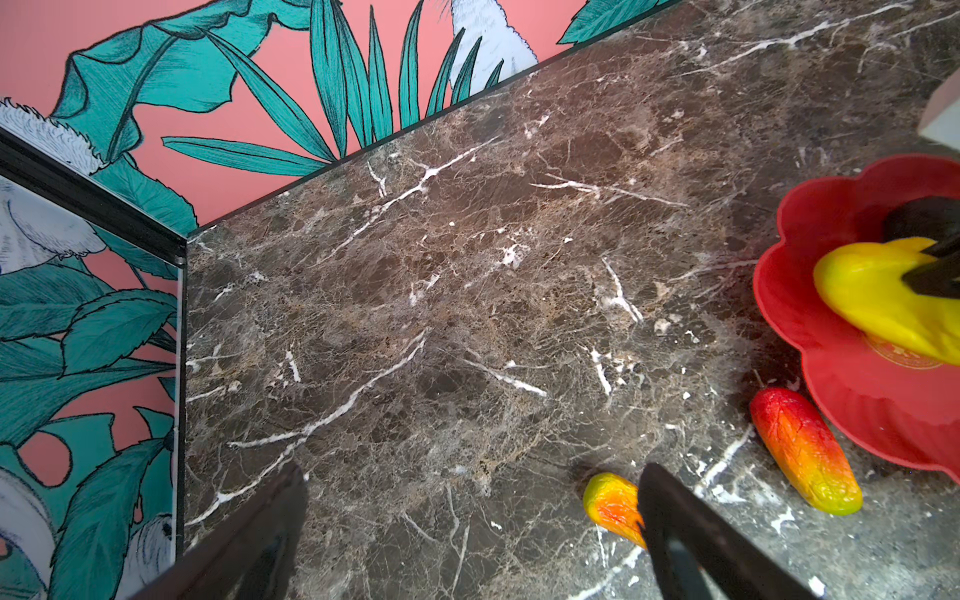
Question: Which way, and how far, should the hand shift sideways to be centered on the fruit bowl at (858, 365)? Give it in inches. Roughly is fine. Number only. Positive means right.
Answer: 12

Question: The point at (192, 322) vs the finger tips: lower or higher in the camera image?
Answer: higher

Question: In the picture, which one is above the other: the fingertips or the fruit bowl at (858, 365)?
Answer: the fruit bowl at (858, 365)

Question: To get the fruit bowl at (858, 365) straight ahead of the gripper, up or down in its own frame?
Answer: down

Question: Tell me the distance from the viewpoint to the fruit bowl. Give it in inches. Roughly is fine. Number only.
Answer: 11

